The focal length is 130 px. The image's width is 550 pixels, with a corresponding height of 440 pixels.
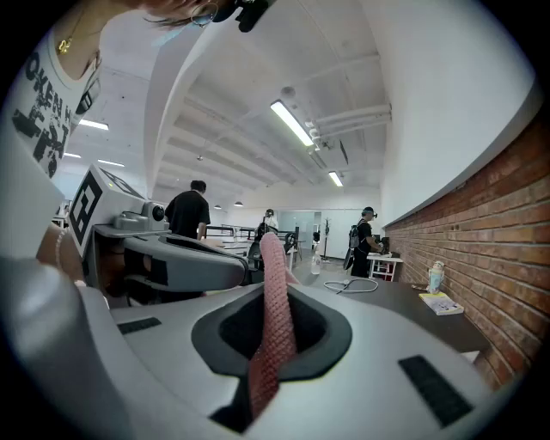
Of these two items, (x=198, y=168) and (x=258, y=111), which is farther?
(x=198, y=168)

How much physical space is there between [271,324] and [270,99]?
8.822ft

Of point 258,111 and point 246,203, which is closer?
point 258,111

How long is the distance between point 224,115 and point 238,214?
13.010ft

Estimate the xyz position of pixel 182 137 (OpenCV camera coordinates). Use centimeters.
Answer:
(-263.1, -225.7, 277.7)

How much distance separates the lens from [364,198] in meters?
4.591

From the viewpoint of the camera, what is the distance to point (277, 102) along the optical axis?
1.505 metres

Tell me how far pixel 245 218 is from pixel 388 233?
5246 mm

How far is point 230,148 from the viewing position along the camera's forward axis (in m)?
3.473

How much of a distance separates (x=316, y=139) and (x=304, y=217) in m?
3.866

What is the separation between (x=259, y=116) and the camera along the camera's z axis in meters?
2.300

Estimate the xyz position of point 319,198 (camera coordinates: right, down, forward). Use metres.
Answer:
(1.845, -0.838, 5.481)

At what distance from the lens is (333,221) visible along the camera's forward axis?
17.421 ft

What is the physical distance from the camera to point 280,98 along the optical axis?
171.3 cm

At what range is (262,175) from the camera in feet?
17.437

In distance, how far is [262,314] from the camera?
7.9 centimetres

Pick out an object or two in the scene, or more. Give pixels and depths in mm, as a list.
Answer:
- cloth (273, 296): 80 mm

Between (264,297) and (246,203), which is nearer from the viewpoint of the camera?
(264,297)
